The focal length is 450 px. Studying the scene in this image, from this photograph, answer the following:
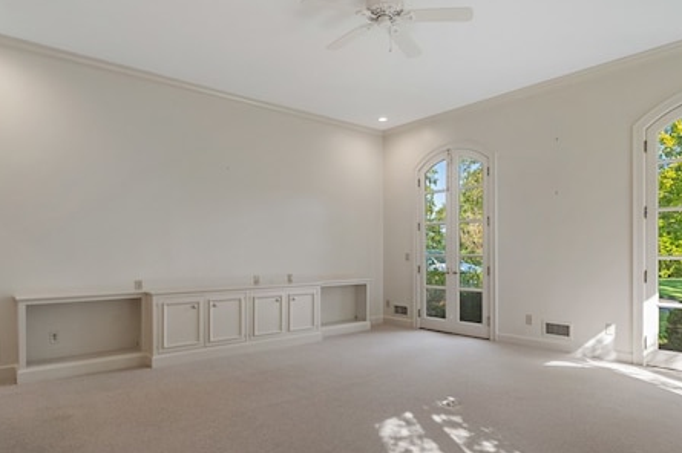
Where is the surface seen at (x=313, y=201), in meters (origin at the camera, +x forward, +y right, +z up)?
(6.63, -0.41, 0.36)

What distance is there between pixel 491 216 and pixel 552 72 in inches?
73.8

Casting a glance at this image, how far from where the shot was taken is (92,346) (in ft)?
15.1

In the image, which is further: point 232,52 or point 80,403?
point 232,52

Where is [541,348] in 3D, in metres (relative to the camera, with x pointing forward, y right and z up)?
(5.40, 2.45, -1.49)

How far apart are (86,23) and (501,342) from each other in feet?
18.8

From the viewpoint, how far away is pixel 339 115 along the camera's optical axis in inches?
264

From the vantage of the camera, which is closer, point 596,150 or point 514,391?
point 514,391

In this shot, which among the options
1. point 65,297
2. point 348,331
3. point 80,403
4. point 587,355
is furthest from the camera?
point 348,331

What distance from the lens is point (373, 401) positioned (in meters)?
3.52

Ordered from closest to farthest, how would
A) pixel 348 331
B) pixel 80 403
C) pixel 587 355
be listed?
1. pixel 80 403
2. pixel 587 355
3. pixel 348 331

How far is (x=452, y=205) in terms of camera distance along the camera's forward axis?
6478 mm

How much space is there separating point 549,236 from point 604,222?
0.64m

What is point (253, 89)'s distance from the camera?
563cm

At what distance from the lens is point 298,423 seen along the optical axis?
3078mm

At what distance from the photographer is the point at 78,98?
470 cm

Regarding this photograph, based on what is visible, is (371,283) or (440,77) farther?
(371,283)

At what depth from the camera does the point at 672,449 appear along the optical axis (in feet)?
8.81

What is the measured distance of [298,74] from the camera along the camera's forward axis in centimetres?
516

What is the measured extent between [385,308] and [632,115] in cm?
431

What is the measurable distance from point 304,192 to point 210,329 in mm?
2455

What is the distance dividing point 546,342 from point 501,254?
3.97 ft

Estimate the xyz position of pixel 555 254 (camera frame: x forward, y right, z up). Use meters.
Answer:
(5.38, 2.59, -0.35)
